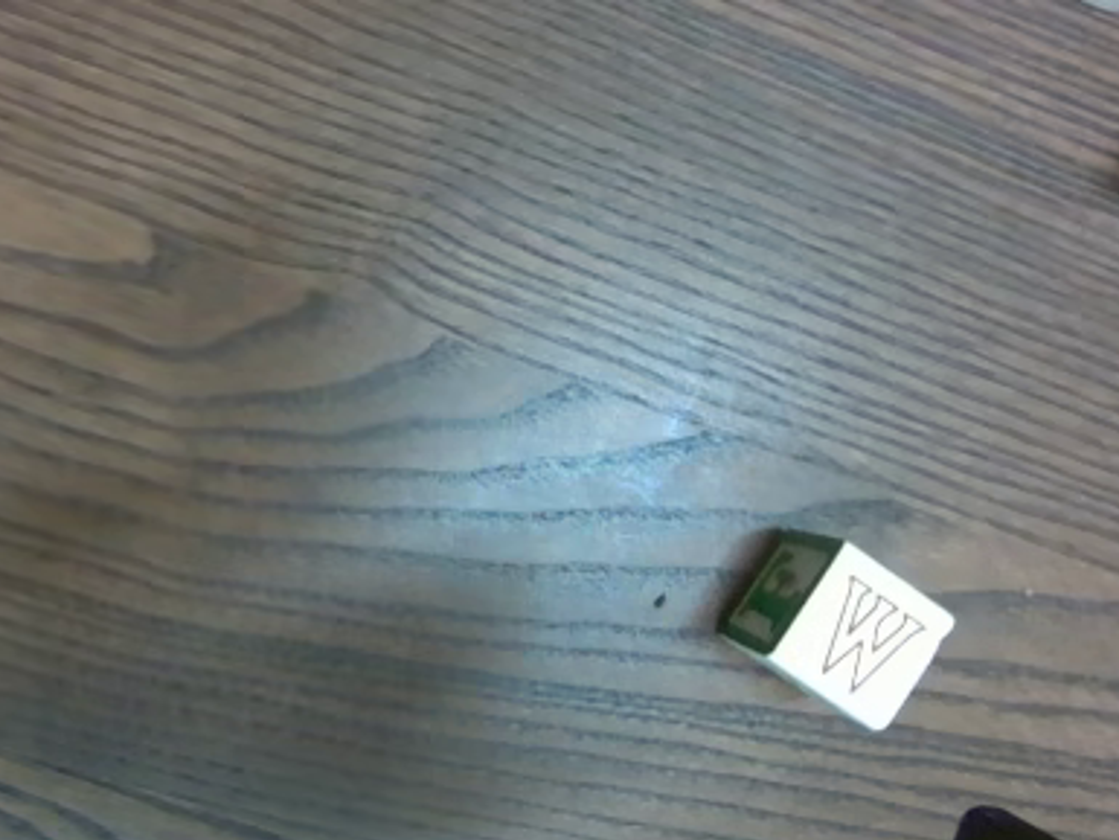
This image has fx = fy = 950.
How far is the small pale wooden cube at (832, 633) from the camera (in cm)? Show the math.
True size ≈ 3.0 cm
Edges: (800, 684), (878, 565)
Apparent size = √((878 − 800)² + (684 − 565)²) = 142 px
Depth = focal length × true size ÷ apparent size = 950 × 3.0 ÷ 142 = 20.1 cm
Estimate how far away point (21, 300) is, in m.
0.205
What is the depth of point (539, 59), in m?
0.213
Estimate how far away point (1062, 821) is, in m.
0.236
